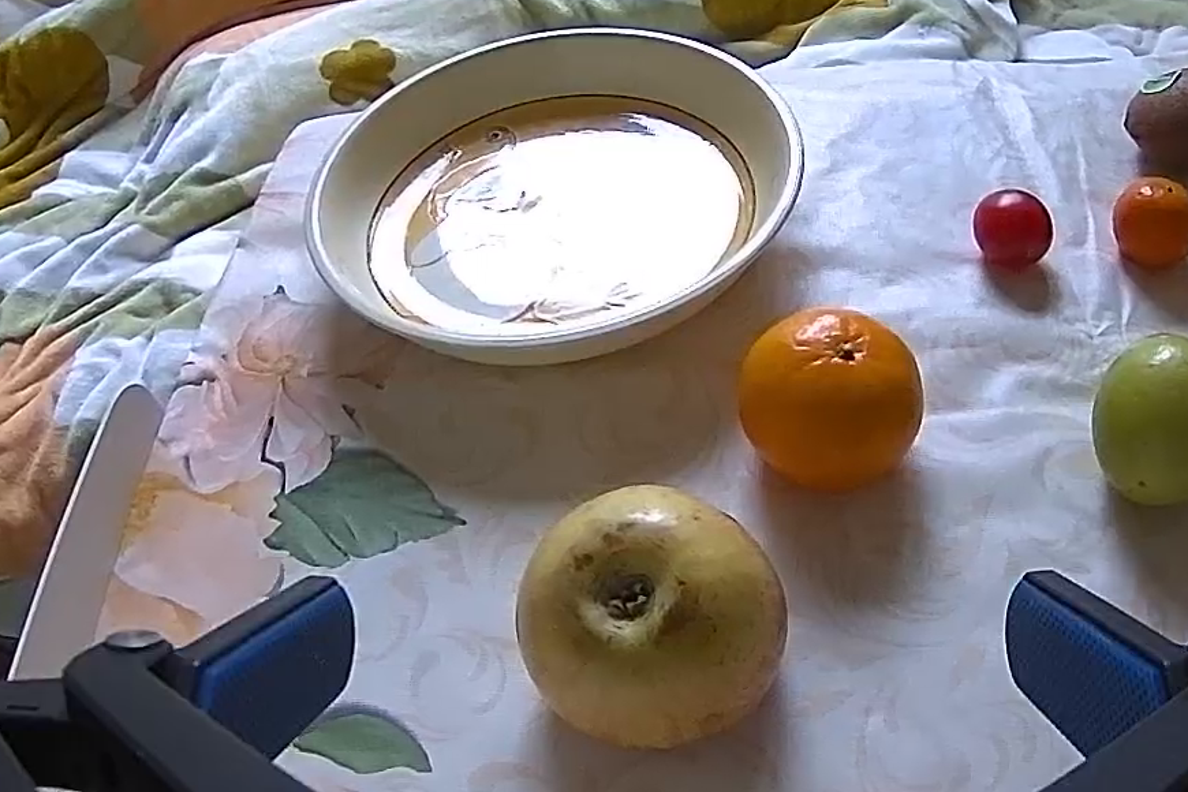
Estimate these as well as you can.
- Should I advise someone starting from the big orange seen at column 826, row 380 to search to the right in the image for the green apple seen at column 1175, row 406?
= yes
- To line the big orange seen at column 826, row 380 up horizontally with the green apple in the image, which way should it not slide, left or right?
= left
